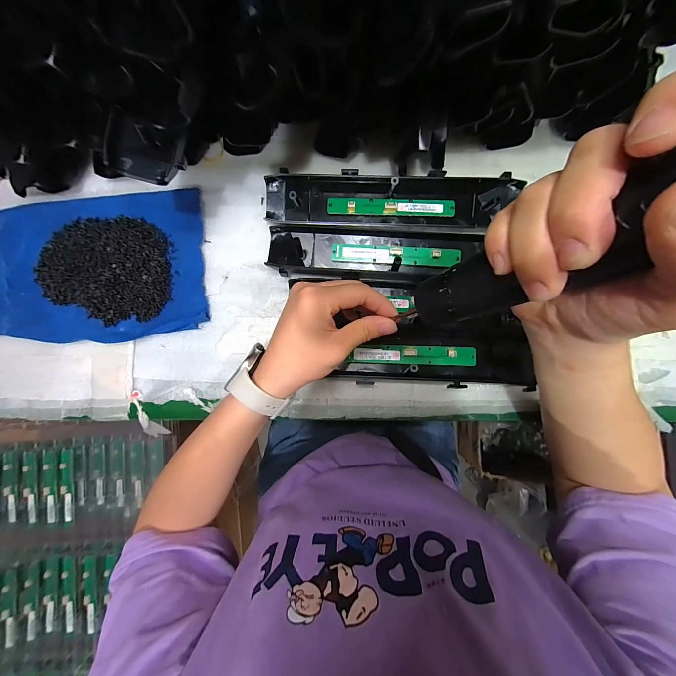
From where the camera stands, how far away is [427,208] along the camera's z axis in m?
0.312

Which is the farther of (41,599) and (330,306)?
(41,599)

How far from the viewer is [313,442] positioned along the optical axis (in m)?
0.502

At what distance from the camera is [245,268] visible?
0.328 m

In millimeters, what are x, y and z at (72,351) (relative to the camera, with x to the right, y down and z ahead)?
(-297, 15, 320)

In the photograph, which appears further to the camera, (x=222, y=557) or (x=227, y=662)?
(x=222, y=557)

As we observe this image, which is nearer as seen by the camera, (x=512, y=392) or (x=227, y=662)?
(x=227, y=662)

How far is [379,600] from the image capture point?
0.643 feet

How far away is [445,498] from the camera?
294 millimetres

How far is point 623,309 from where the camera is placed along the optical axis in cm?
11.7

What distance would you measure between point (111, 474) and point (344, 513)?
1.675 ft

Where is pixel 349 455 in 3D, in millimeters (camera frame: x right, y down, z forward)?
(17, 175, 425)

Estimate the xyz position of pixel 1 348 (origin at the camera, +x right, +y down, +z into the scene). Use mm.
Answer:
(-375, 12, 319)

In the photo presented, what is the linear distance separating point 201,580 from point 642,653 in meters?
0.303

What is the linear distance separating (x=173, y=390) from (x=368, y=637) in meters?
0.281

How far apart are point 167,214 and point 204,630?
1.266 ft

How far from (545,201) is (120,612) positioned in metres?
0.378

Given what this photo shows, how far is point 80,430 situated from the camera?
0.541m

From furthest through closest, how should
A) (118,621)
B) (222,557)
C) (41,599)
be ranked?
1. (41,599)
2. (222,557)
3. (118,621)

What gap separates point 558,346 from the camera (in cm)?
16.6

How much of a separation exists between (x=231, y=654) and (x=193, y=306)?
291mm

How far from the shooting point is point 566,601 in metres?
0.200

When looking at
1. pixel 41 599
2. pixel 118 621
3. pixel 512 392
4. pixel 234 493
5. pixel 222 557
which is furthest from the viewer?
pixel 234 493
